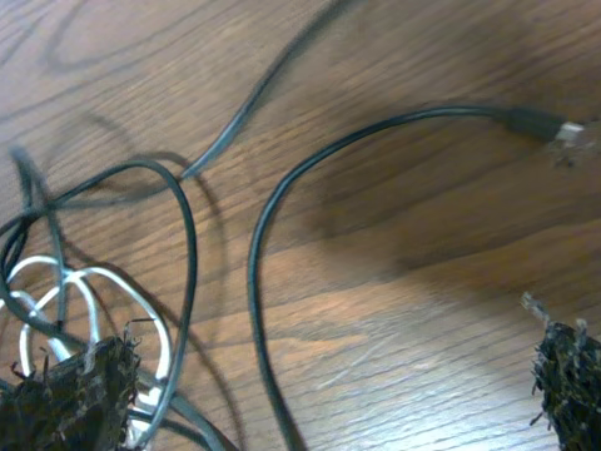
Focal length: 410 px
Estimate, in the real 3D scene, the distance from the spot at pixel <574, 345> to the spot at pixel <472, 207>. Give it in inches.
Answer: Approximately 3.8 inches.
Estimate, in the real 3D scene, the distance from the spot at pixel <336, 73> to the spot at pixel <344, 298>. Give it in inches.
Answer: Approximately 4.4 inches.
Estimate, in the real 3D scene, the distance from the spot at pixel <281, 426> to the spot at pixel <87, 193>. Give it in inches.
Answer: Approximately 7.1 inches.
Which is further off, the spot at pixel <472, 207> or the spot at pixel <87, 193>?
Answer: The spot at pixel <87, 193>.
